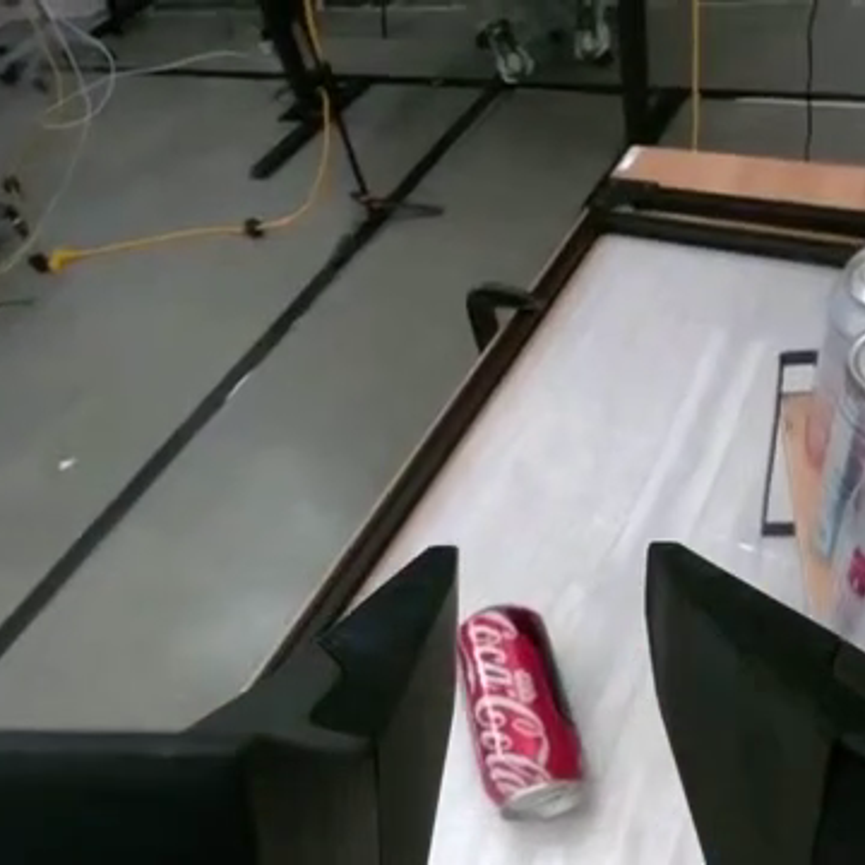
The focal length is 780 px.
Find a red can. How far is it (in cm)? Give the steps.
Position in the image: (520, 712)
Edges: (496, 605), (543, 819)
Size in the image = √((543 − 496)² + (819 − 605)²) = 219 px
Physical size ≈ 13.0 cm
Distance from the camera = focal length × physical size / size in the image = 780 × 13.0 / 219 = 46.3 cm
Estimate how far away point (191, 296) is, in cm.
247.9
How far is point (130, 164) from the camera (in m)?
3.186
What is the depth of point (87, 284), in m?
2.657
